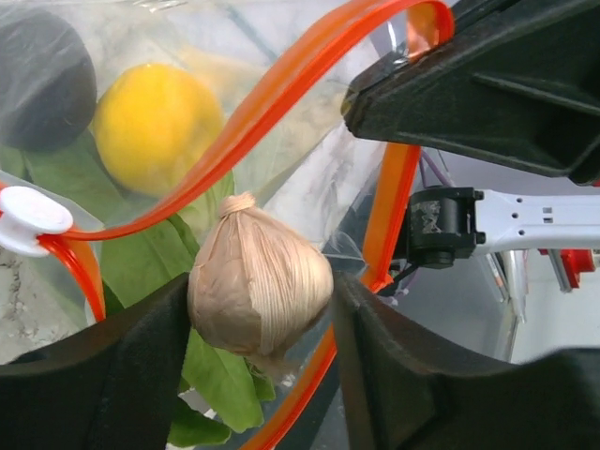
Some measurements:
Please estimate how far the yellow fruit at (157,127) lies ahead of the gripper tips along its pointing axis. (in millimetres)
89
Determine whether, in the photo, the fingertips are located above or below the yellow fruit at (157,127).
Below.
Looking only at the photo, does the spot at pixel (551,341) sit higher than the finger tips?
No.
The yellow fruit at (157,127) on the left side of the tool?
Yes.
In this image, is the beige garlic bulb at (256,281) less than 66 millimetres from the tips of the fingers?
Yes.
